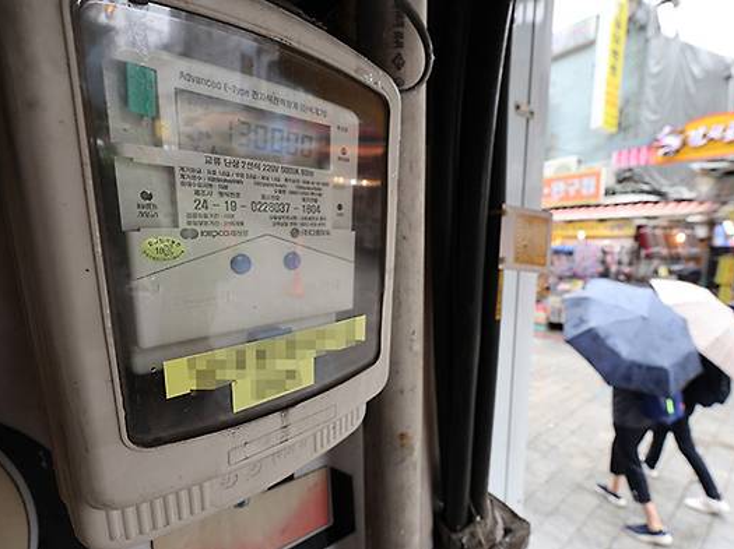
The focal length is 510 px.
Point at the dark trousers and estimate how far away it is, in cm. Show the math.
Location: (684, 450)
Edge pixels: (657, 425), (719, 499)
Span in pixels = √((719 - 657)² + (499 - 425)²) = 97 px
True span ≈ 65.7 cm
Distance from the camera = focal length × true span / span in pixels = 510 × 65.7 / 97 = 345.4 cm
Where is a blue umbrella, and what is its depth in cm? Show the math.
Location: (631, 337)
Edge pixels: (566, 295), (692, 377)
Span in pixels = √((692 - 566)² + (377 - 295)²) = 150 px
True span ≈ 88.3 cm
Distance from the camera = focal length × true span / span in pixels = 510 × 88.3 / 150 = 300.2 cm
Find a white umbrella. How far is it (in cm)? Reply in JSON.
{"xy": [710, 326], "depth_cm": 295.7}
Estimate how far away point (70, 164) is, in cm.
79.3
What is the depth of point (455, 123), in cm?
133.6
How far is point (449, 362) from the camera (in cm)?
144.4
